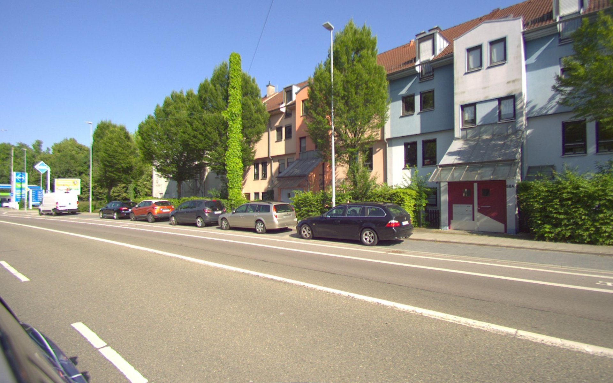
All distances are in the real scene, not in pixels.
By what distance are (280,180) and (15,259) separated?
1596cm

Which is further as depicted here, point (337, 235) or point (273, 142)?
point (273, 142)

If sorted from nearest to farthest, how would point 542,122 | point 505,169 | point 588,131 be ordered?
point 505,169, point 542,122, point 588,131

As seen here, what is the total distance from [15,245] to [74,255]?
13.4ft

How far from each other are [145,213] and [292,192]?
36.2 ft

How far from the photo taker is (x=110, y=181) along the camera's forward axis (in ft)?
122

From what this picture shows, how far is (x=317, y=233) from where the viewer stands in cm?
1282

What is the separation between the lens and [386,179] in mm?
20041

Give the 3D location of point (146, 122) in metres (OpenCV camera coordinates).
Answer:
(-13.65, -5.82, 27.96)

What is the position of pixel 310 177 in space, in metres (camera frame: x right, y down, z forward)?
(0.57, -0.82, 21.25)

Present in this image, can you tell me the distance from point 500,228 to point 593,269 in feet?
19.2

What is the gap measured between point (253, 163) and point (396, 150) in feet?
47.3

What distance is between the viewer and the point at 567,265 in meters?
7.79

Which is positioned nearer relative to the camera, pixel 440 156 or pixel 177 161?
pixel 440 156

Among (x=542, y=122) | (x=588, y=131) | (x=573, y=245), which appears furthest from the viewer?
(x=588, y=131)

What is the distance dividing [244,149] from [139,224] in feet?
29.9

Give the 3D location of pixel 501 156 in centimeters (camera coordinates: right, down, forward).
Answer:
(837, -137, 1336)

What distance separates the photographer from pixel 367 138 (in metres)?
16.5

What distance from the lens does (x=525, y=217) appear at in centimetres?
1308

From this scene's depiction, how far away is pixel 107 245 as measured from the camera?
10.4 m

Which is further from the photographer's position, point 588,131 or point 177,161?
point 177,161

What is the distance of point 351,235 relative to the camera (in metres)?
11.6

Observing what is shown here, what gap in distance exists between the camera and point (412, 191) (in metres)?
15.8
